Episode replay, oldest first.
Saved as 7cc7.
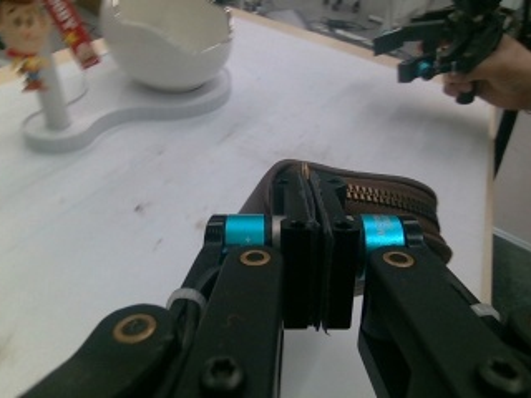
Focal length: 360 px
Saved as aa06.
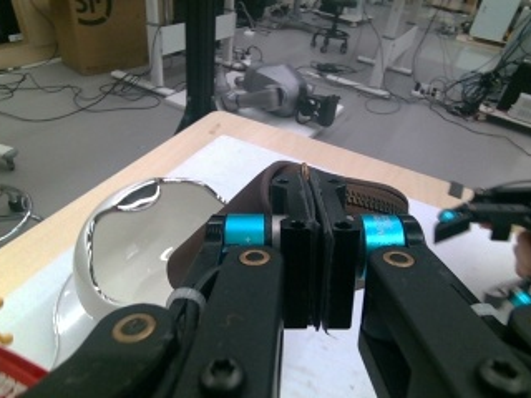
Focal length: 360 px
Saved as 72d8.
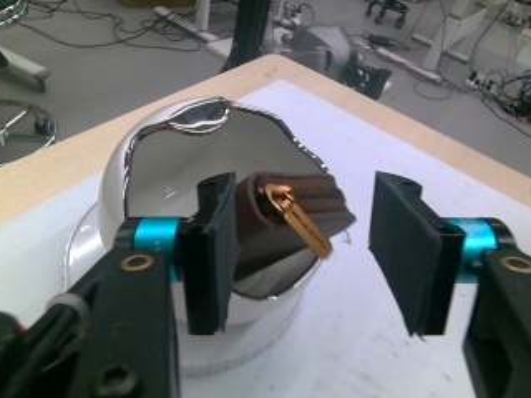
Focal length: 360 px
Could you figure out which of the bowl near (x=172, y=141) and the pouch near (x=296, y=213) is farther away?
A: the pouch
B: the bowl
B

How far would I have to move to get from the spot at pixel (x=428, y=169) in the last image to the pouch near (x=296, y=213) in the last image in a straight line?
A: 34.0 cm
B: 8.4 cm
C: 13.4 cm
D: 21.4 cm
A

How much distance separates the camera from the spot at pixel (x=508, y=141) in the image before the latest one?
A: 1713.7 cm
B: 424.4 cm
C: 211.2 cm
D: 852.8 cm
C

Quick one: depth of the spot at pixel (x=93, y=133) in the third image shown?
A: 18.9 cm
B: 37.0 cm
B

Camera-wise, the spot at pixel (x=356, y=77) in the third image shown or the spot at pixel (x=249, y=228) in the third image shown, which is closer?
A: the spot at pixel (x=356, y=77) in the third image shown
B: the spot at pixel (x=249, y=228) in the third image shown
B

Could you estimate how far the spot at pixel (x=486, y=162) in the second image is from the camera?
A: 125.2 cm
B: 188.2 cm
B

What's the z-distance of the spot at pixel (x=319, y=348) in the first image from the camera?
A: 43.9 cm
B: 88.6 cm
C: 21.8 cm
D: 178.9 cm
C

